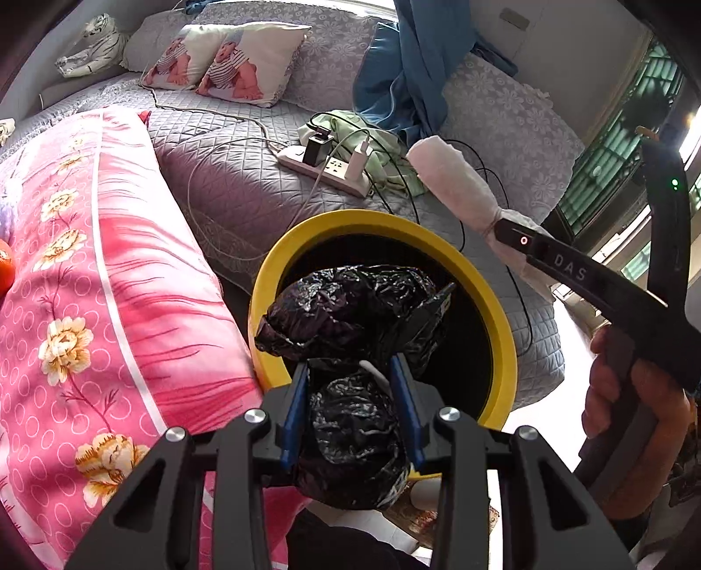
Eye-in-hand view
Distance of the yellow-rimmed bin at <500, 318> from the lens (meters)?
From where the picture was taken, the yellow-rimmed bin at <500, 318> is about 0.279 meters away.
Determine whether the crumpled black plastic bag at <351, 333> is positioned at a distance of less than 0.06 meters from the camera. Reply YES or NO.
NO
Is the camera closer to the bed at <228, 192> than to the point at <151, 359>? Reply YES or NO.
NO
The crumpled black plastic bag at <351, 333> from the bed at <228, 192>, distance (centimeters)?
The straight-line distance between the crumpled black plastic bag at <351, 333> and the bed at <228, 192> is 44.9 centimeters.
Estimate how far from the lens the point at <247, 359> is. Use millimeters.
From where the picture was taken, the point at <247, 359> is about 186 millimeters away.
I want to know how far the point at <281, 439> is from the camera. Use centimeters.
The point at <281, 439> sits 7.0 centimeters from the camera.
